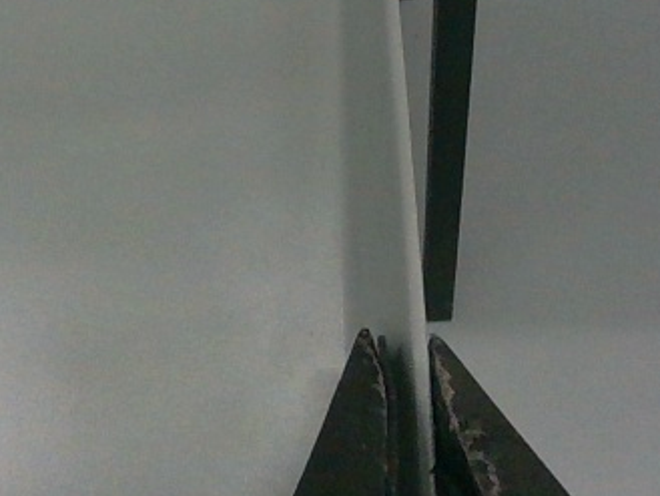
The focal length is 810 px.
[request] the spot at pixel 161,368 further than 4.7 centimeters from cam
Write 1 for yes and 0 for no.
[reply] 1
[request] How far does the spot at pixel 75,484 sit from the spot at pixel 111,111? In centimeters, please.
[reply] Straight line: 5.8 centimeters.
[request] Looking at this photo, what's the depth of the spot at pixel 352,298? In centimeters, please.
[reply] The camera is 11.1 centimeters from the spot at pixel 352,298.
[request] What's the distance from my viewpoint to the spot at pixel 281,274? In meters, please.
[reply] I'd estimate 0.115 meters.
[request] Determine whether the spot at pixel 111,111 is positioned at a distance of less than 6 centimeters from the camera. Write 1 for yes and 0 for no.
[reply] 0
